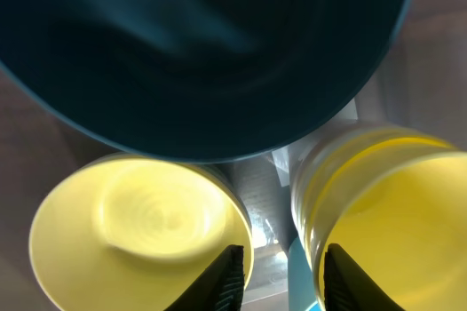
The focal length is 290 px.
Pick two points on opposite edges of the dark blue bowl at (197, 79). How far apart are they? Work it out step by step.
Real span ≈ 13.5 cm
Edges: (18, 79), (368, 79)
Apparent span = 368 - 18 = 350 px
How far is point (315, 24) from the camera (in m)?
0.164
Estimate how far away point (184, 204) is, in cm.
20.4
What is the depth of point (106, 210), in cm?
19.6
